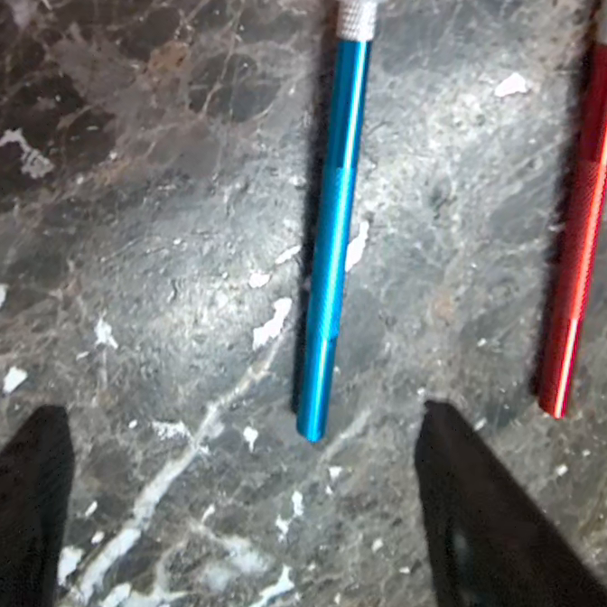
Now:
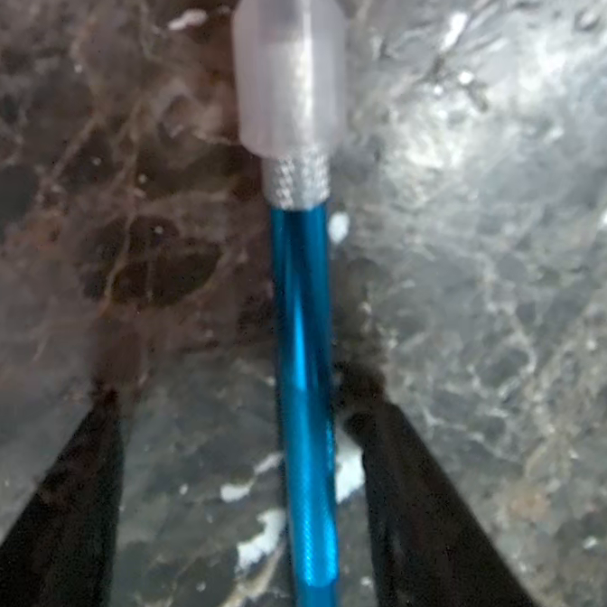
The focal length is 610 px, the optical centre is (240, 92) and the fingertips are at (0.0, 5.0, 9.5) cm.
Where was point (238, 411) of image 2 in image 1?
[271, 211]
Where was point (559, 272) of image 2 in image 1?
[471, 125]
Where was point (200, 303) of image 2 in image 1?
[261, 123]
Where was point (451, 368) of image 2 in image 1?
[405, 189]
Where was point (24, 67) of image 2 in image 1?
out of view
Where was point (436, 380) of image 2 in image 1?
[396, 198]
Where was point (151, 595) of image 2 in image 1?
[183, 375]
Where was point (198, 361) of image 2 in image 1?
[252, 167]
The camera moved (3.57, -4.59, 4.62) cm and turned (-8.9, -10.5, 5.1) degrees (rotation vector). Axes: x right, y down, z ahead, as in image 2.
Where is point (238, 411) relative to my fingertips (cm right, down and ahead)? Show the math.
Same point in image 1: (271, 211)
Lens distortion: small
Corrected for the turn = (271, 211) rotated by (8.9, 10.5, -5.1) degrees = (390, 108)
Shift in y = 108 − 411 = -303 px
Pixels from centre = 108 − 92 = 16 px
Depth = (focal length × move down − pixels from centre × move ahead) ÷ shift = (610 × (-4.59) − 16 × 4.62) ÷ (-303) = (-2799.9 − 73.92) ÷ (-303) = -2873.82 ÷ (-303) = 9.5 cm
Right of the camera ≈ 0.0 cm
Down from the camera ≈ 4.6 cm
Offset = (right, down, depth) − fingertips = (0.0, 4.6, 9.5) − (0.0, 5.0, 9.5) = (0.0, -0.4, 0.0) cm
If I closed now, would that point be between the fingertips? yes
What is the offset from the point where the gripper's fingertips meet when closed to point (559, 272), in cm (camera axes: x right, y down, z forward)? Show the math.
Same point in image 1: (471, 125)
Lens distortion: small
Corrected for the turn = (471, 125) rotated by (8.9, 10.5, -5.1) degrees = (610, 0)
Shift in y = 0 − 272 = -272 px
Pixels from centre = 0 − 92 = -92 px
Depth = (focal length × move down − pixels from centre × move ahead) ÷ shift = (610 × (-4.59) − (-92) × 4.62) ÷ (-272) = (-2799.9 − (-425.04)) ÷ (-272) = -2374.86 ÷ (-272) = 8.7 cm
Right of the camera ≈ 4.6 cm
Down from the camera ≈ 2.4 cm
Offset = (right, down, depth) − fingertips = (4.6, 2.4, 8.7) − (0.0, 5.0, 9.5) = (4.6, -2.6, -0.8) cm
If I closed now, would that point be between the fingertips? no
